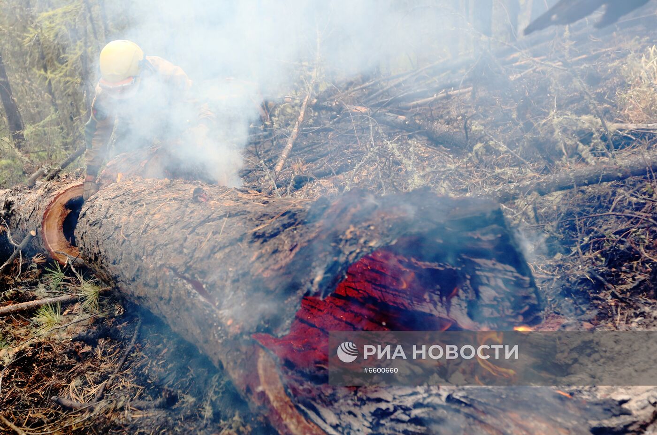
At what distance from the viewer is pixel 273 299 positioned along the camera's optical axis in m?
1.65

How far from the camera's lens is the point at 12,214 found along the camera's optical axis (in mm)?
3789

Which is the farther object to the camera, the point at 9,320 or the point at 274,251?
the point at 9,320

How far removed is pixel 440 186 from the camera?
3.96m

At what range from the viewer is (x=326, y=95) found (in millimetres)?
5832

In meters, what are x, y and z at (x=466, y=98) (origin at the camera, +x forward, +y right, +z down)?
(5.28, 2.27, -1.95)

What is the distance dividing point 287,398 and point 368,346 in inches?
19.4

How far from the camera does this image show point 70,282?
12.0ft

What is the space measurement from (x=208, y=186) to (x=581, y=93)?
5038 mm

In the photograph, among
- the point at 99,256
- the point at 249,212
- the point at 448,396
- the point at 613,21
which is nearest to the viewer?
the point at 448,396

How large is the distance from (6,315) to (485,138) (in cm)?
574

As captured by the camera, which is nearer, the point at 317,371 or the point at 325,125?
the point at 317,371

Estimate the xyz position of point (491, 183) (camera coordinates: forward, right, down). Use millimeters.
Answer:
(3916, 1984, -411)

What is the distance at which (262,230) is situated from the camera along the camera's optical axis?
6.34 feet

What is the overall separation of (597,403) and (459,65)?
5.89m

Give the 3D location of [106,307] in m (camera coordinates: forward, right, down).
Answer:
(3.22, -2.22, 0.90)

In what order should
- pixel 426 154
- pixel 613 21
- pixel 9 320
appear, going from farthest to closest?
pixel 613 21
pixel 426 154
pixel 9 320

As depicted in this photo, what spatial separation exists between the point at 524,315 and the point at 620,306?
3.42ft

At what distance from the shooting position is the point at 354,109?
5348 millimetres

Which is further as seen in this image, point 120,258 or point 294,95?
point 294,95

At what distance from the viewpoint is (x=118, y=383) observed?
259 centimetres

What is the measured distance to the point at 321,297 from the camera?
161 cm

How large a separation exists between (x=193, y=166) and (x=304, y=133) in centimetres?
202
